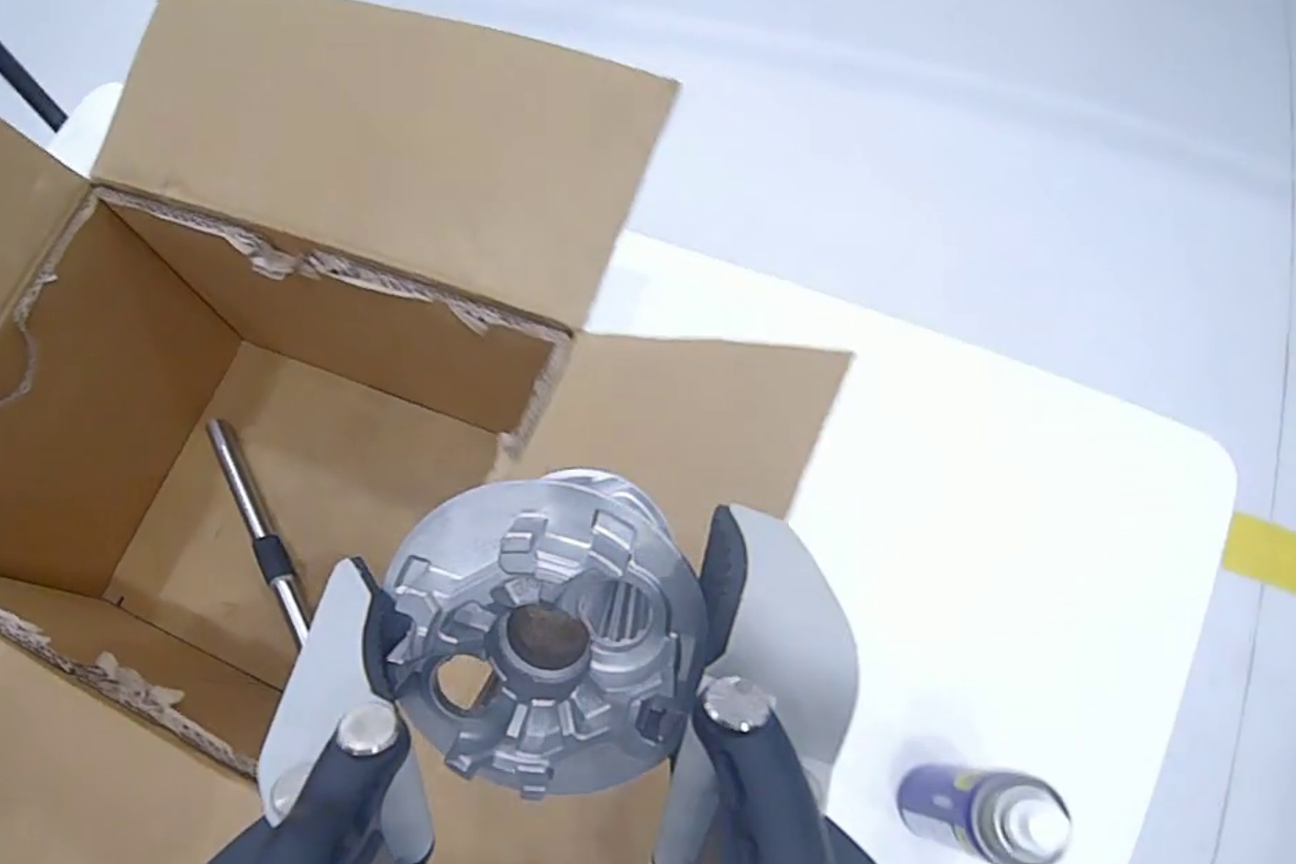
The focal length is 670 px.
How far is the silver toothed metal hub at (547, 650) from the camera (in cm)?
13.5
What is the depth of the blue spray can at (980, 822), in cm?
31.2
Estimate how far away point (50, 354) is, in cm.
37.9
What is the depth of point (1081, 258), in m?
1.095
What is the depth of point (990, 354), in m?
0.433
